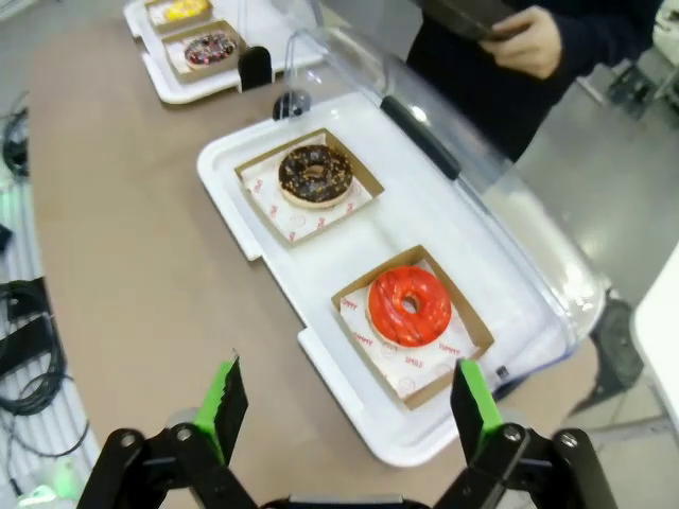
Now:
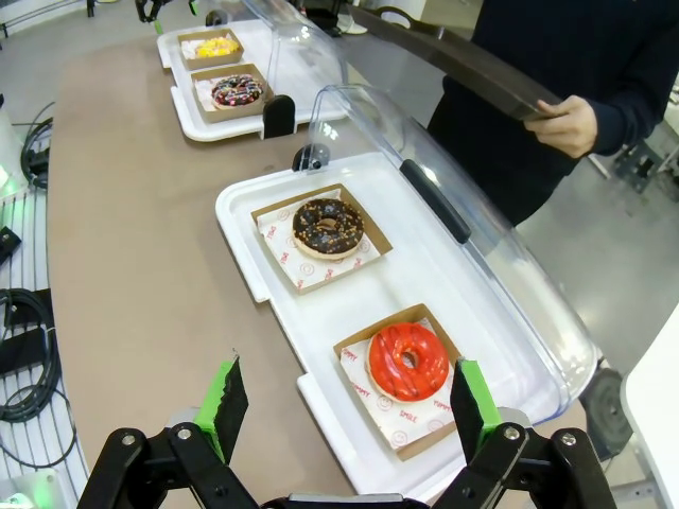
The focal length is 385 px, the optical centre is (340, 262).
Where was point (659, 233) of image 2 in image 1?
[659, 161]
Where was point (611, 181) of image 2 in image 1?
[607, 108]
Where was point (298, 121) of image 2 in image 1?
[275, 70]
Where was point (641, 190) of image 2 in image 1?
[638, 116]
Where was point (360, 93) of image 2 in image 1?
[336, 35]
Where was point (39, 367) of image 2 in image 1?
[47, 355]
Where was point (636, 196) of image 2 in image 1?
[633, 123]
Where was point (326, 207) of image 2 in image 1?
[311, 154]
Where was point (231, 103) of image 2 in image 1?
[205, 61]
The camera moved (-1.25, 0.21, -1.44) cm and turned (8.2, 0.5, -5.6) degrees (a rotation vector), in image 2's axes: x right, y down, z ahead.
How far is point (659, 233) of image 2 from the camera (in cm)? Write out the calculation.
Same point in image 1: (659, 161)
Lens distortion: too large to triangulate
Estimated depth ≈ 238.9 cm
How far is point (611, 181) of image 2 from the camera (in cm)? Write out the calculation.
Same point in image 1: (607, 108)
Lens distortion: too large to triangulate
Estimated depth ≈ 257.6 cm
